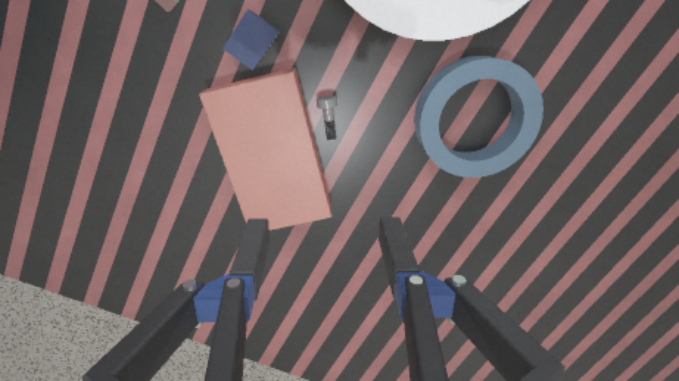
The box at pixel (268, 149) and the surface at (414, 206): which one is nearer to the camera?
Answer: The box at pixel (268, 149).
Which of these two is further from the camera: the surface at (525, 143), the block at pixel (251, 40)?
Answer: The surface at (525, 143).
Length of the straight line joining the block at pixel (251, 40) and the bolt at pixel (329, 114), in cm?
Answer: 9 centimetres.
What is the distance between the camera and the bolt at pixel (329, 114), in cm?
Answer: 34 centimetres.
What's the distance from my viewpoint to the surface at (407, 106), in cm?
Answer: 35 centimetres.
